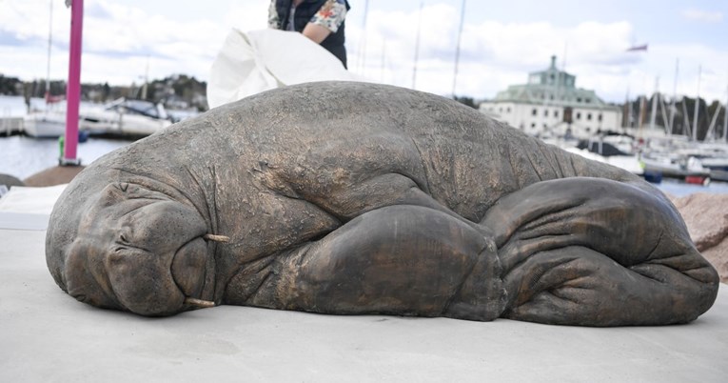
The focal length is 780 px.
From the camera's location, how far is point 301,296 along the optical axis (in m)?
3.74

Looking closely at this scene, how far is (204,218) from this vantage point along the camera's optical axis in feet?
12.5

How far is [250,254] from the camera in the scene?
3.84 m

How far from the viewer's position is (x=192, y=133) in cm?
402

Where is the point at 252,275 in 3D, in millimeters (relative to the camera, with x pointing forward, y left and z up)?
(3863, 548, -415)

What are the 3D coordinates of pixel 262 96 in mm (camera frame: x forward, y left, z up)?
(4223, 548, 510)

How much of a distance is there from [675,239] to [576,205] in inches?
22.1

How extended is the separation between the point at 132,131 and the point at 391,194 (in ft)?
151

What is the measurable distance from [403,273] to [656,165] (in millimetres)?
50937

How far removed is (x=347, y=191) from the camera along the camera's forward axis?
150 inches

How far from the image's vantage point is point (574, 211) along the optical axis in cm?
395

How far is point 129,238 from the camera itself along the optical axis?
3.35 metres

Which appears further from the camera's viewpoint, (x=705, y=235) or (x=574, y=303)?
(x=705, y=235)

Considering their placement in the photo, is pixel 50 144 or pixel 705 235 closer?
pixel 705 235

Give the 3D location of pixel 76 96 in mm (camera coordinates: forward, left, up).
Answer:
(10609, 3887, 1281)

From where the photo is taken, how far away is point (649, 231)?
157 inches

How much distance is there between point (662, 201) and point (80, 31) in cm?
841

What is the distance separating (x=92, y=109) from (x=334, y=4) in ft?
159

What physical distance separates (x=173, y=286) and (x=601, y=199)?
214 centimetres

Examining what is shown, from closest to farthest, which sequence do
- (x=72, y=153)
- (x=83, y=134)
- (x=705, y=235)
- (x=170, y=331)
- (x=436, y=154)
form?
(x=170, y=331), (x=436, y=154), (x=705, y=235), (x=72, y=153), (x=83, y=134)

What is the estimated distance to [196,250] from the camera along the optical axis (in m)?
3.53

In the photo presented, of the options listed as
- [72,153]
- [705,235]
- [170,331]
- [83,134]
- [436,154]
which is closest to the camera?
[170,331]

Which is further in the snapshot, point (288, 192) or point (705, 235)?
point (705, 235)
